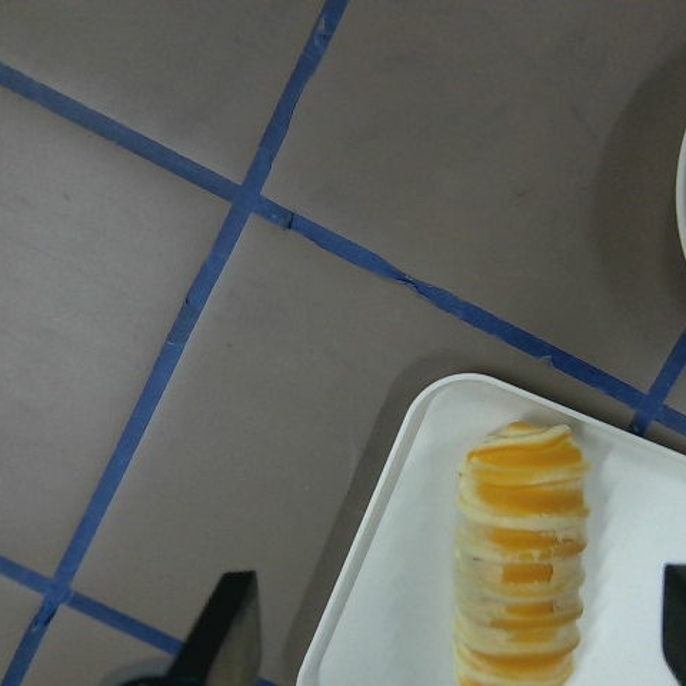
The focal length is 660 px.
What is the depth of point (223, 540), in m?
0.358
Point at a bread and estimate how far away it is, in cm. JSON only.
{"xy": [520, 535], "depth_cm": 31.5}
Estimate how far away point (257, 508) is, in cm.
35.6
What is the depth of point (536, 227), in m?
0.338
